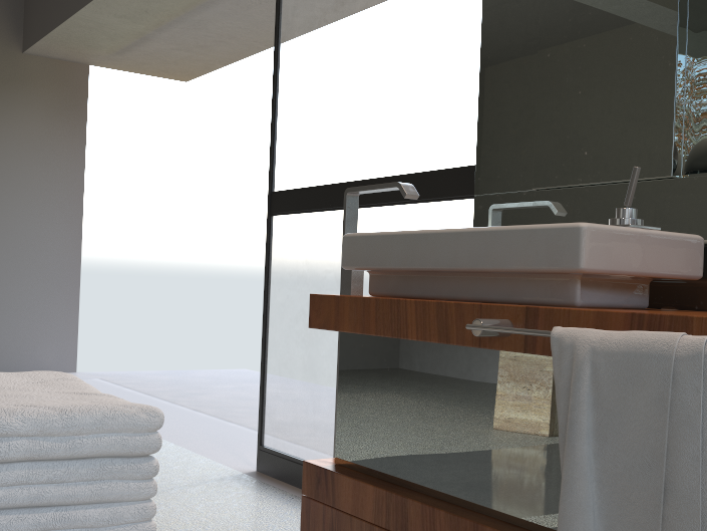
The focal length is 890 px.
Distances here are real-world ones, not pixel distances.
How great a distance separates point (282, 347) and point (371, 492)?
13.2 ft

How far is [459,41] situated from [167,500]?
319cm

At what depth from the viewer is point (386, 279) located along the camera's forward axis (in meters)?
2.07

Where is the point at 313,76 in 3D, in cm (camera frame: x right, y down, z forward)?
(-26, -124, 588)

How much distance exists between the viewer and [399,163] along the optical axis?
5225 mm

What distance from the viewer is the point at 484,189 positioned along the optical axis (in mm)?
2329

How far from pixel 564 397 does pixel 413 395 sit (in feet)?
1.84

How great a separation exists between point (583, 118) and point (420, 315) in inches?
25.2

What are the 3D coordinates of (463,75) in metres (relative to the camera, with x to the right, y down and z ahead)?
(0.61, -1.05, 4.96)

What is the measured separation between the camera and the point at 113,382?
20.0 feet

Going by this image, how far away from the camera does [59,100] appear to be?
6.60 metres

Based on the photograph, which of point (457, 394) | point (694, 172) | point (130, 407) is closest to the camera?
point (130, 407)

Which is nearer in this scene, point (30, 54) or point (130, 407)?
point (130, 407)

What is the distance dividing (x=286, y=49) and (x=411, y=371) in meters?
4.60

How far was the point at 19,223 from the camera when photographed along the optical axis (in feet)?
21.1

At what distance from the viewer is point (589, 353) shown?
4.31 feet

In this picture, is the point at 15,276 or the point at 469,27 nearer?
the point at 469,27

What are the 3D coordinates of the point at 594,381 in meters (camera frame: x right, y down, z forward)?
(0.35, 0.17, 1.30)

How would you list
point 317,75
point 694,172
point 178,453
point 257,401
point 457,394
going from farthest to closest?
1. point 317,75
2. point 257,401
3. point 178,453
4. point 694,172
5. point 457,394

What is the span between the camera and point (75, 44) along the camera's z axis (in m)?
6.14

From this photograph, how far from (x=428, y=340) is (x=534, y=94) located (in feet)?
2.55

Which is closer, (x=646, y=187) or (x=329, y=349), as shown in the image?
(x=646, y=187)

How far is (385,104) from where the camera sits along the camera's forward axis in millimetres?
5352
